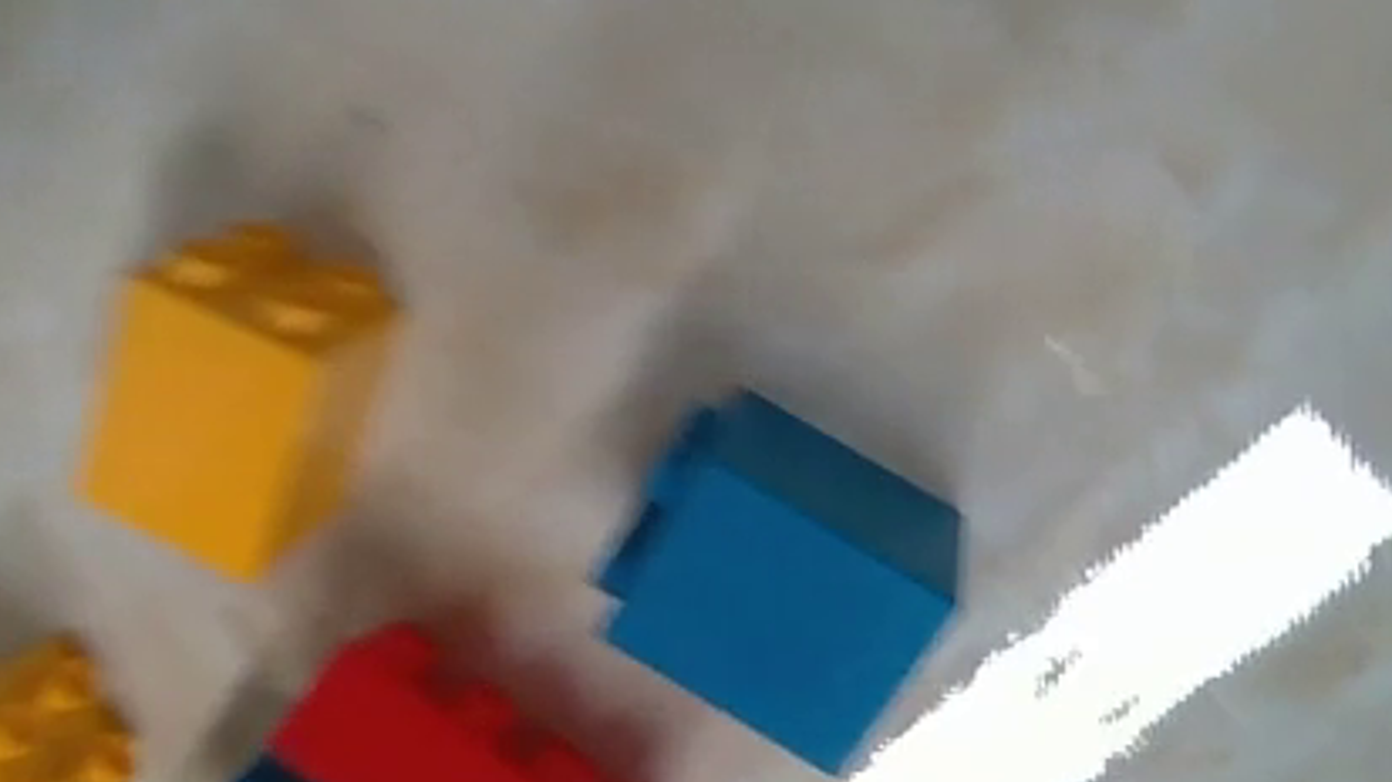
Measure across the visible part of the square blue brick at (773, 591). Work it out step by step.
Actual size: about 4.2 cm
Opposite edges: (707, 703), (856, 455)
Apparent size = sqrt((856 - 707)^2 + (703 - 455)^2) = 289 px
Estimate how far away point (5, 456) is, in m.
0.238
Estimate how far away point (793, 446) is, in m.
0.188
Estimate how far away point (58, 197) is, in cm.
21.8
